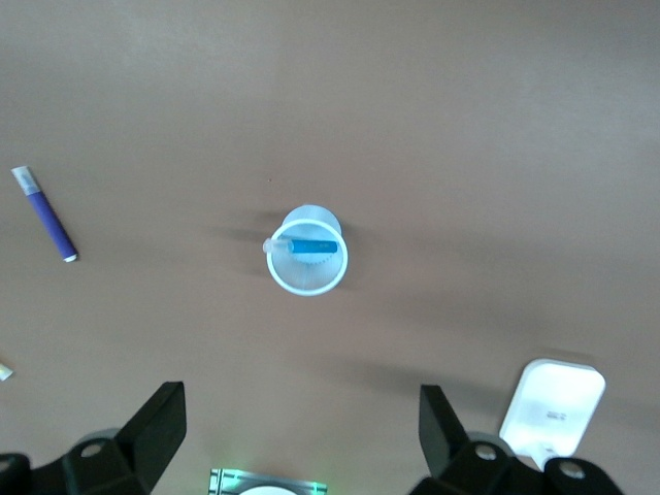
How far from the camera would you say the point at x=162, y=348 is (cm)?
59 cm
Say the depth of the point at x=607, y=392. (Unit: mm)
611 mm
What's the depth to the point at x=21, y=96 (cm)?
48 cm
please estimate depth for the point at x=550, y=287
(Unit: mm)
558 mm
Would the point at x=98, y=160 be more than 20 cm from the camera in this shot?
yes
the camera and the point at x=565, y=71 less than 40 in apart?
yes
